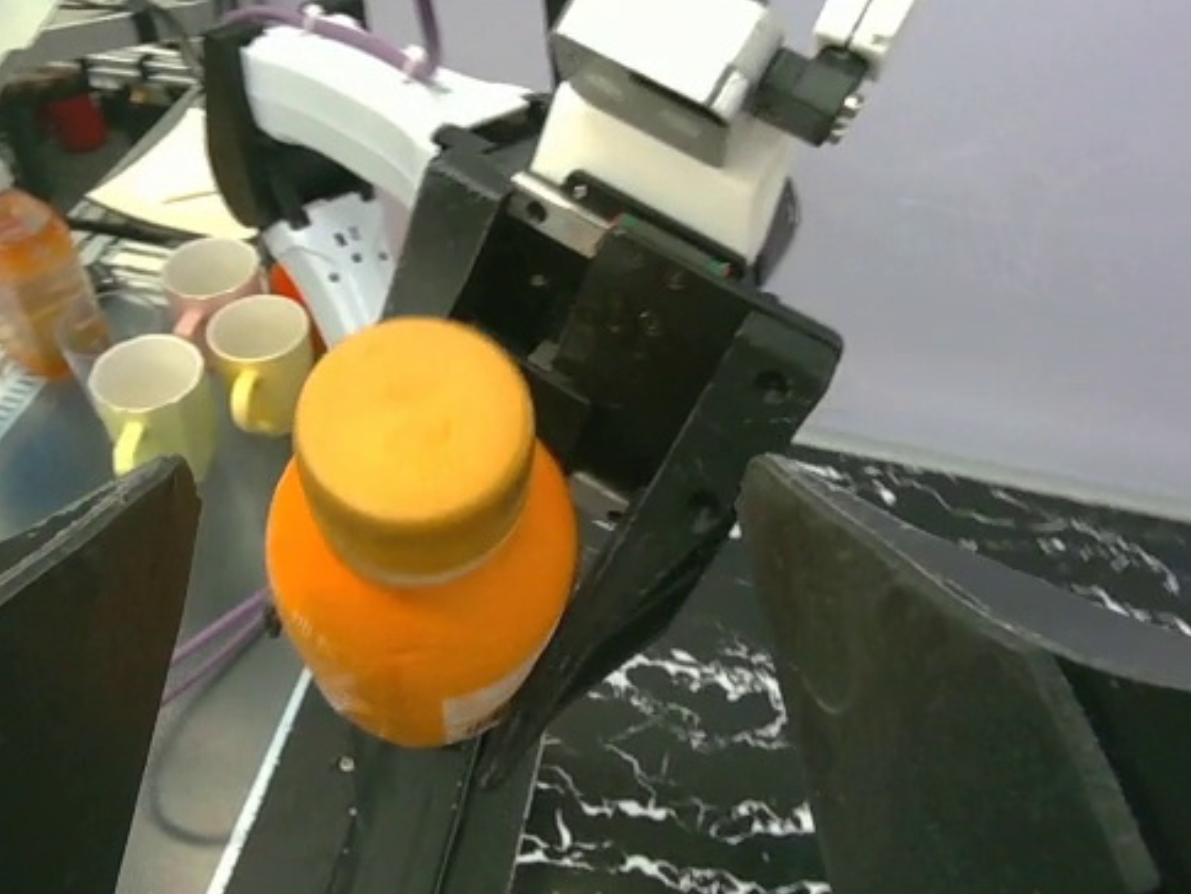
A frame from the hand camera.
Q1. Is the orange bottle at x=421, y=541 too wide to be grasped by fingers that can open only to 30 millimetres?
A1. yep

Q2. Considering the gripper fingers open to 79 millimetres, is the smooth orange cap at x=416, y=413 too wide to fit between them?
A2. nope

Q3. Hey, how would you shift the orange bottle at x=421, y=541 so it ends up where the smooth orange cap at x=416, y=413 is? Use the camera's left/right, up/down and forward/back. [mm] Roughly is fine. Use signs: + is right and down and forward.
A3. -1, -19, +5

